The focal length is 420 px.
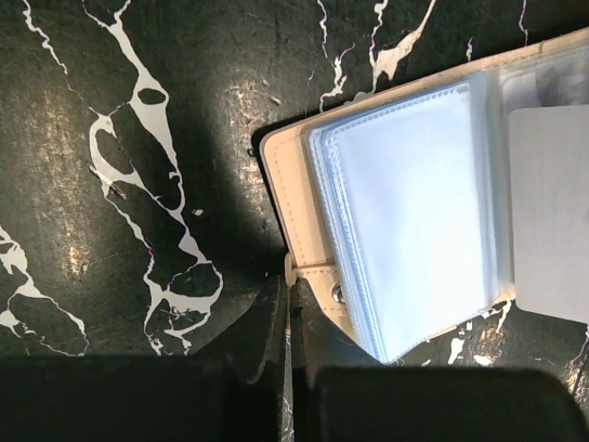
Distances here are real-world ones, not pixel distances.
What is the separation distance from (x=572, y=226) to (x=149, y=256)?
142 millimetres

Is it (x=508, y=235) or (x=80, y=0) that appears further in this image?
(x=508, y=235)

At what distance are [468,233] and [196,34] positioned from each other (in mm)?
114

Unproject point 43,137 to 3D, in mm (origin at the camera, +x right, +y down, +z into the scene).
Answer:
(-70, -23, 117)

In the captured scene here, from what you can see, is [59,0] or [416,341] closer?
[59,0]

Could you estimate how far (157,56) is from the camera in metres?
0.12

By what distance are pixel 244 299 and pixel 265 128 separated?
5.4 cm

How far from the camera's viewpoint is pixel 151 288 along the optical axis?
14.1 centimetres

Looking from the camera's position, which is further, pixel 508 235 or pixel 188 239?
pixel 508 235

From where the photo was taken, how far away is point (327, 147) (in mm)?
128

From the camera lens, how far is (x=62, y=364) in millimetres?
33

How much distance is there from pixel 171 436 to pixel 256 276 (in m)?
0.11

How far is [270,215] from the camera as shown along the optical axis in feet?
0.47

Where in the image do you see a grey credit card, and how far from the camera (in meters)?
(573, 206), 0.140 meters

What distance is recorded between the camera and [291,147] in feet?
0.44

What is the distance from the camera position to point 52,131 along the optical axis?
0.12 m

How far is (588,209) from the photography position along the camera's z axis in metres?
0.14

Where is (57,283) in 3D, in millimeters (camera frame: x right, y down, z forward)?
(-75, 20, 131)
